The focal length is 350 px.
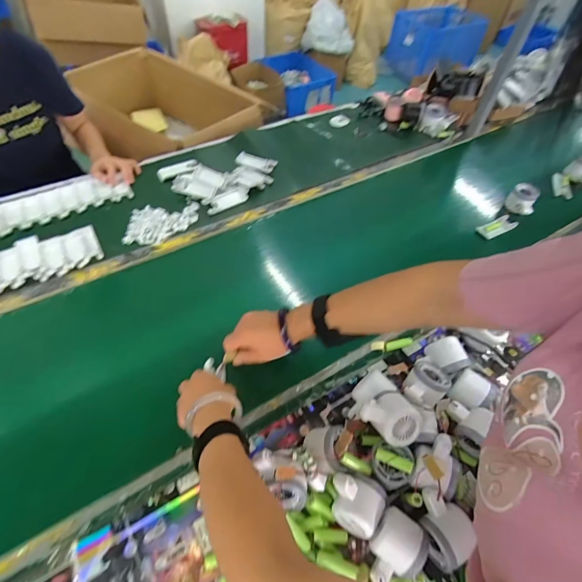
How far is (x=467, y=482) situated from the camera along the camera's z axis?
503 millimetres

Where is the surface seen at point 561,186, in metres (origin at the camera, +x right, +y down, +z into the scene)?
(0.757, -0.292, 0.978)

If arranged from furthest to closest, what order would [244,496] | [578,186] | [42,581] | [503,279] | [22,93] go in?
[578,186]
[22,93]
[42,581]
[503,279]
[244,496]

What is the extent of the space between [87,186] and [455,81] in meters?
1.096

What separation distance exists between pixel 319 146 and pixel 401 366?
0.790 meters

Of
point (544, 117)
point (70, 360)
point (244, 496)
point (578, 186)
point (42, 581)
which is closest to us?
point (244, 496)

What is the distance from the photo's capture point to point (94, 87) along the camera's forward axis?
59.80 inches

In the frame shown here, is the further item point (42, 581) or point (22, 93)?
point (22, 93)

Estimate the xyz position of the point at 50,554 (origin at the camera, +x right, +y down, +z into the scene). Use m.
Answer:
(-0.297, 0.326, 0.431)

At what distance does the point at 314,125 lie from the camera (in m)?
1.125

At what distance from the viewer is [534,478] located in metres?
0.245

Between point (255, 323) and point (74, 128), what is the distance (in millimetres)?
960

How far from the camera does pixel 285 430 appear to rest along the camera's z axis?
1.740 feet

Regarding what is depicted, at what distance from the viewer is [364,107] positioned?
3.954 ft

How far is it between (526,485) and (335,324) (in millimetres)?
260

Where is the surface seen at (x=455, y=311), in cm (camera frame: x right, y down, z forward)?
(17.6, 2.2, 37.3)

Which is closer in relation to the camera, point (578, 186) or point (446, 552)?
point (446, 552)

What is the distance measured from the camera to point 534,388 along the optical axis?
0.963 ft

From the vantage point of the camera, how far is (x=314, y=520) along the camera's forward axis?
0.453 meters

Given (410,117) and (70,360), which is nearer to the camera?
(70,360)

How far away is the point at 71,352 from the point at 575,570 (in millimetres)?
757

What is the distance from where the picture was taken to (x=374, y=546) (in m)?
0.430

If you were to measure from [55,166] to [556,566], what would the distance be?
129.0cm
